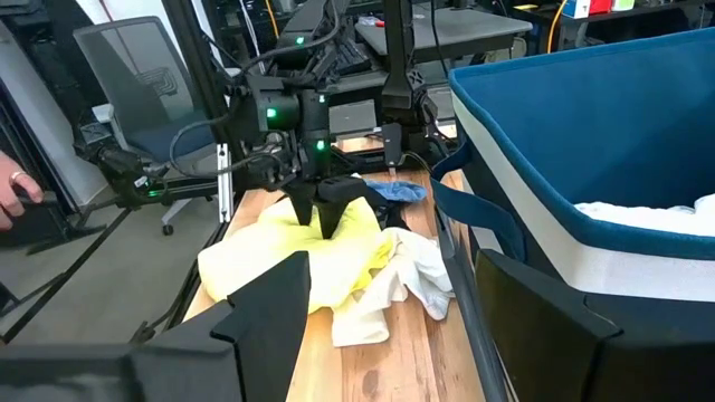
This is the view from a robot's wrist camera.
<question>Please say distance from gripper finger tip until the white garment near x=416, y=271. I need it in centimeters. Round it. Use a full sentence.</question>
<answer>Measured at the fingertips, my distance to the white garment near x=416, y=271 is 34 cm.</answer>
